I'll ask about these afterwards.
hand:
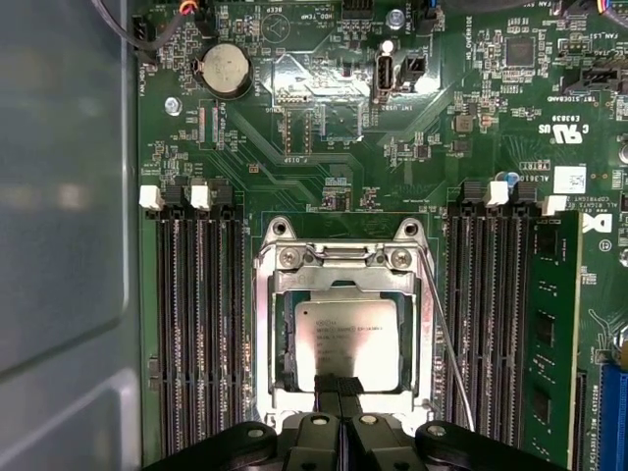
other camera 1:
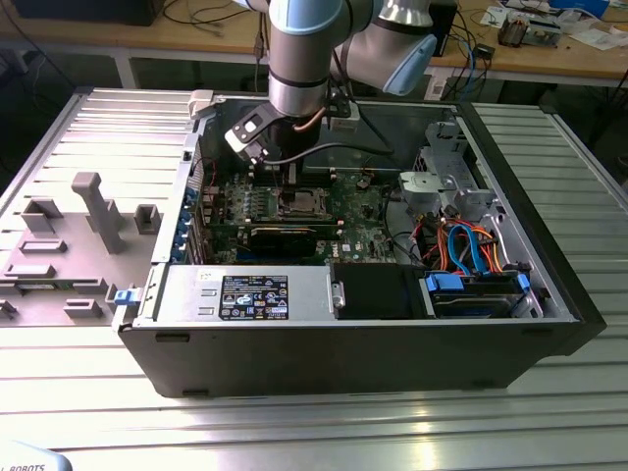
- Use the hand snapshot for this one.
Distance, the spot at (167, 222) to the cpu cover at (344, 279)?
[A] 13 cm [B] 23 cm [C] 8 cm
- C
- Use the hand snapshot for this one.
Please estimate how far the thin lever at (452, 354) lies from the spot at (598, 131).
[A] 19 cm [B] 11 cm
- B
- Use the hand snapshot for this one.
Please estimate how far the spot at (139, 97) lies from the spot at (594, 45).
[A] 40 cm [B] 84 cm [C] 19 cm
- C
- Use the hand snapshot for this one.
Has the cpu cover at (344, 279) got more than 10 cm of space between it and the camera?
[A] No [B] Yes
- B
